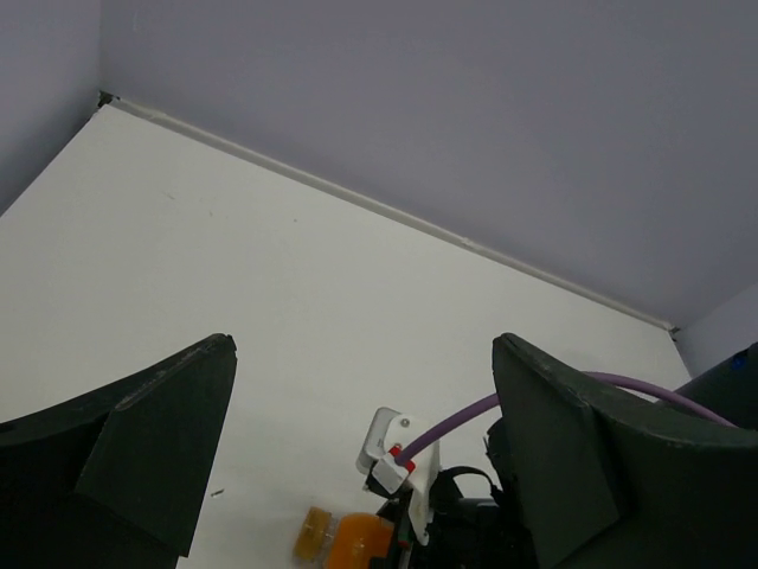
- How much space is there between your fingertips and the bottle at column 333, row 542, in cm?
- Looks like 29.5 cm.
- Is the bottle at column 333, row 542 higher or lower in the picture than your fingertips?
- In the picture, the bottle at column 333, row 542 appears lower than the fingertips.
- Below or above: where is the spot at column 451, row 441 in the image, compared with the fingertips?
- In the image, the spot at column 451, row 441 is below the fingertips.
